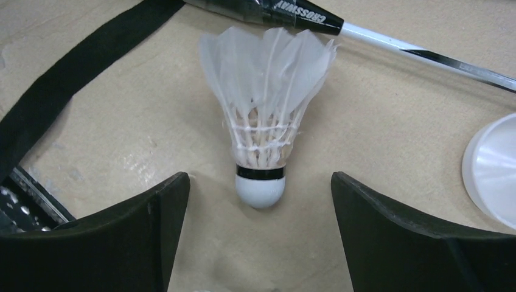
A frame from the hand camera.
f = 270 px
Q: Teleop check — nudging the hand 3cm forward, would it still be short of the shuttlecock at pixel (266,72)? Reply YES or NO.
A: NO
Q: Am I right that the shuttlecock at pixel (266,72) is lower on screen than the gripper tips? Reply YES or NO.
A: NO
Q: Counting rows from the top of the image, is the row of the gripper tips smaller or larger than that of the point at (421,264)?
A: smaller
